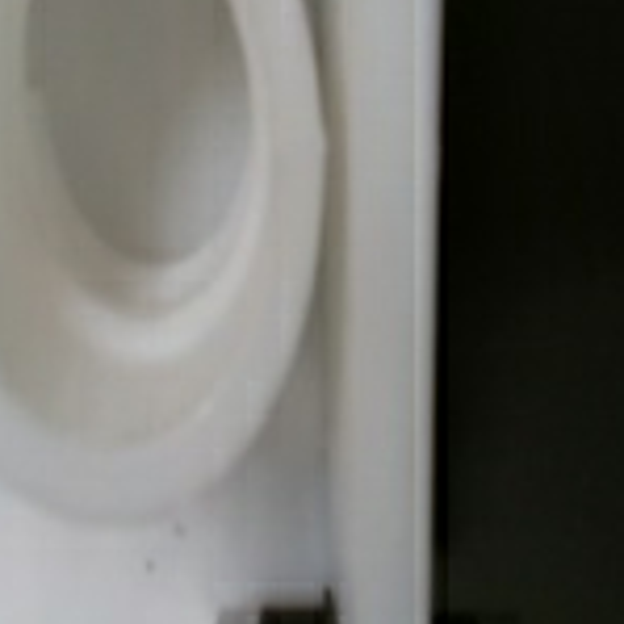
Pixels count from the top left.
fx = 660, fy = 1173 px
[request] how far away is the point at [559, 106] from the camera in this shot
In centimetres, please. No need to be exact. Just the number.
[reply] 9
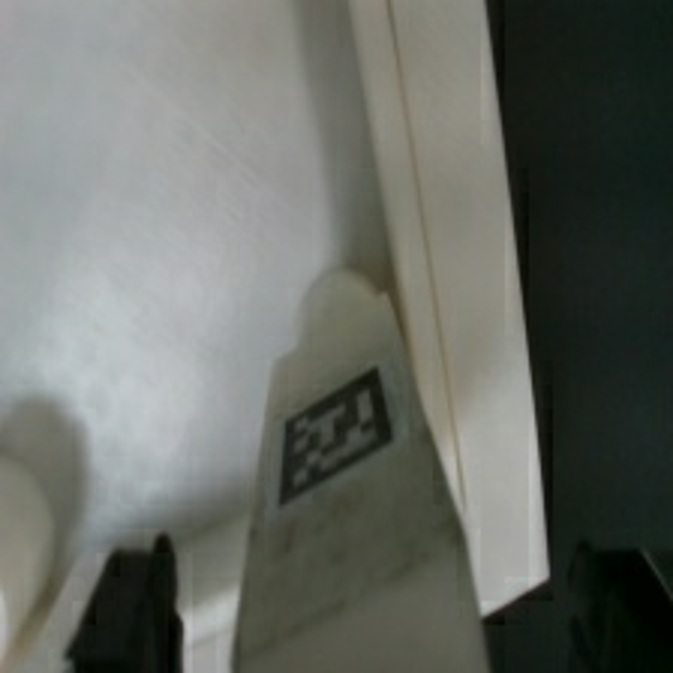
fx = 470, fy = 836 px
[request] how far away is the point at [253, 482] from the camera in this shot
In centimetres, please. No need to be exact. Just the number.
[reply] 15
